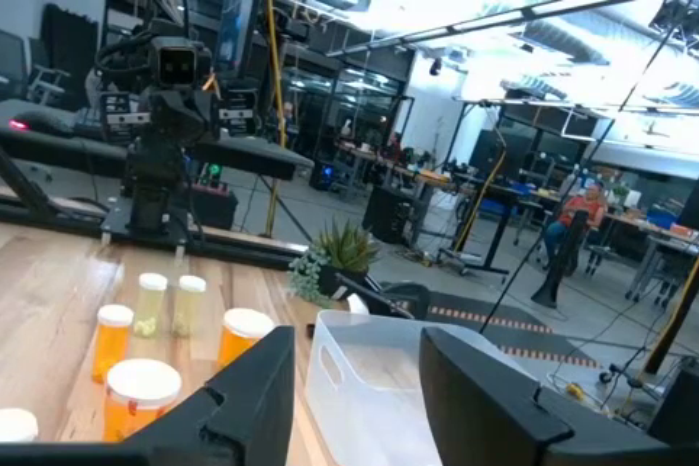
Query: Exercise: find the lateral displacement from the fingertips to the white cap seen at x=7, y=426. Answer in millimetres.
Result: left 170
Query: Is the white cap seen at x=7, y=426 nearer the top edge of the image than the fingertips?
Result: no
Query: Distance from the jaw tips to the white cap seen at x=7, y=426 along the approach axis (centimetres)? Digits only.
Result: 9.8
